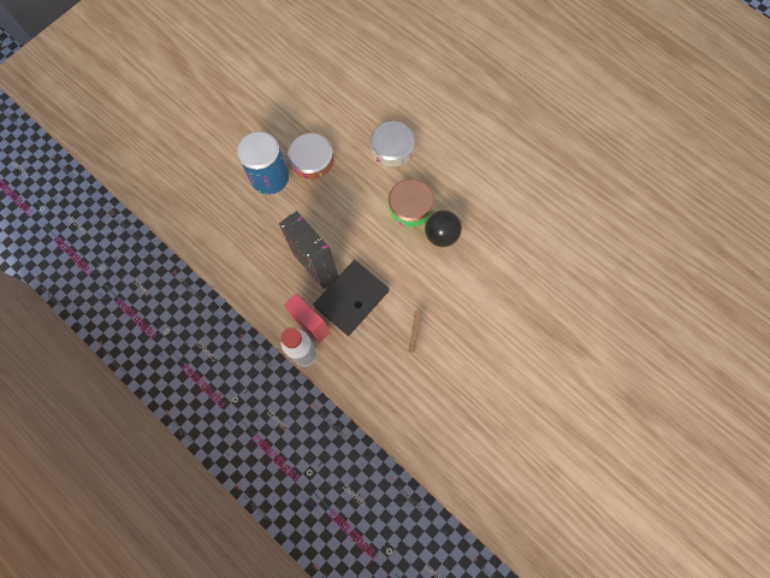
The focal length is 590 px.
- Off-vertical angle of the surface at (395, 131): 90 deg
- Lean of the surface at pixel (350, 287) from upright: 90 deg
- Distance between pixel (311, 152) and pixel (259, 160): 123 mm
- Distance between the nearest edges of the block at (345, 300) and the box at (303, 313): 13 mm
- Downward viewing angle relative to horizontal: 73 deg
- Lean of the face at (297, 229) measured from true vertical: 90 deg
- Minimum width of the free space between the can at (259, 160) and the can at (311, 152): 8 mm
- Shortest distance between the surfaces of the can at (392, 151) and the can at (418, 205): 43 mm
